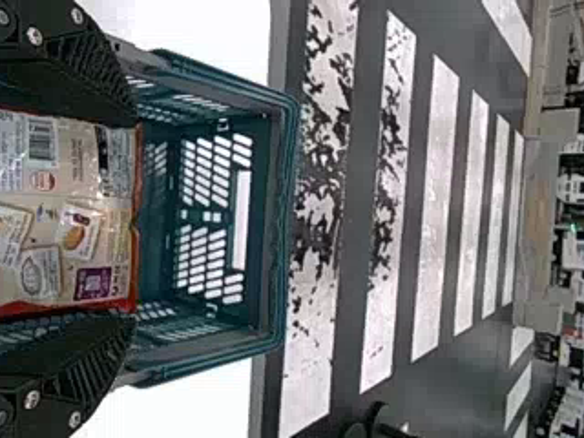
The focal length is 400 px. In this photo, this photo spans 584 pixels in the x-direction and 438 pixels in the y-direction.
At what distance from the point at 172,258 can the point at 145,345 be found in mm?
147

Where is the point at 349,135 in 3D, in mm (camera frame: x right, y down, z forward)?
(296, -433, 2071)

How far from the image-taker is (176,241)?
408 millimetres

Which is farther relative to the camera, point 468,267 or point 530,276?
point 530,276

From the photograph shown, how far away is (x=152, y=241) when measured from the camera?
0.40m

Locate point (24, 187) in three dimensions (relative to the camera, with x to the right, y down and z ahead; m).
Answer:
(-0.187, -0.022, 0.268)

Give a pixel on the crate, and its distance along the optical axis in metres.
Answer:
(256, 338), 0.310 metres

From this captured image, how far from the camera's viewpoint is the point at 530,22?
5246 millimetres

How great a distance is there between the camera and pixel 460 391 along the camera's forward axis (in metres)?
3.95

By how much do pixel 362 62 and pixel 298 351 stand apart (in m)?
1.52

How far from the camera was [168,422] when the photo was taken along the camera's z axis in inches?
17.14

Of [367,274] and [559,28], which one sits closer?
[367,274]

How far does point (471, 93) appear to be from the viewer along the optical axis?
3574 millimetres

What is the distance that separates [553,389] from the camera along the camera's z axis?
998.3cm

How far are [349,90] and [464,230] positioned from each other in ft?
7.24

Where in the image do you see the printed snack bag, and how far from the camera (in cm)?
(68, 214), 28.8 cm

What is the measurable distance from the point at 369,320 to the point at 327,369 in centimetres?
45.7

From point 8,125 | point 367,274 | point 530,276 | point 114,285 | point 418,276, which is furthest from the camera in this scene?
point 530,276

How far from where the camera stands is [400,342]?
275.1 centimetres
